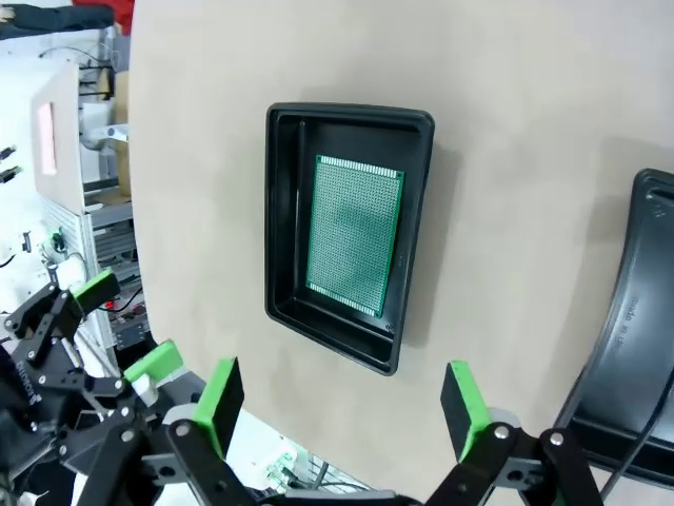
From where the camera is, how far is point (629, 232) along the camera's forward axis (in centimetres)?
15.5

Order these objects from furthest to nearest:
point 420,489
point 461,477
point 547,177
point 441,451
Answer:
point 420,489 → point 441,451 → point 547,177 → point 461,477

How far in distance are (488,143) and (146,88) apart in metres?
0.446

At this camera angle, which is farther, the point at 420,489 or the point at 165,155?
the point at 165,155

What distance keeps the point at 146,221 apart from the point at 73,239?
1.123 m

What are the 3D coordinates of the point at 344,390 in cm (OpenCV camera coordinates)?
(0.8, 12.4, 35.6)

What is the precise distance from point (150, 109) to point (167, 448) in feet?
1.592

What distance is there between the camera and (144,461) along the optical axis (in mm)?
82

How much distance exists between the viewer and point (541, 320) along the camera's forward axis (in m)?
0.229

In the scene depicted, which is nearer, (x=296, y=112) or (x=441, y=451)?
(x=296, y=112)

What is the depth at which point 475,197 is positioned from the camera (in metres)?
0.238

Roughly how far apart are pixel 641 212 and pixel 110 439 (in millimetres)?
269

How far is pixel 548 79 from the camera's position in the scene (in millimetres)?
187

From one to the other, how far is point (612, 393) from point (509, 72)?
8.95 inches

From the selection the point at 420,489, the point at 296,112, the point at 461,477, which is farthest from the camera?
the point at 420,489

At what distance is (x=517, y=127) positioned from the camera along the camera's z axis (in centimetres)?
20.8

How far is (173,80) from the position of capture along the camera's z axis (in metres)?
0.394

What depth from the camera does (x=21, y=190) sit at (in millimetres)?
1973

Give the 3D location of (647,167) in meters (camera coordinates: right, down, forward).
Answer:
(0.185, -0.058, 0.165)

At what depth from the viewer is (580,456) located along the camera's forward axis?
7.5 cm

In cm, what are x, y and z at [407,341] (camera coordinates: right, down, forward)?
(5.7, 6.3, 30.0)

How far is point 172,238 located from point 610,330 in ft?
1.607

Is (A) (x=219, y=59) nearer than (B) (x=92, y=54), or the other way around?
(A) (x=219, y=59)
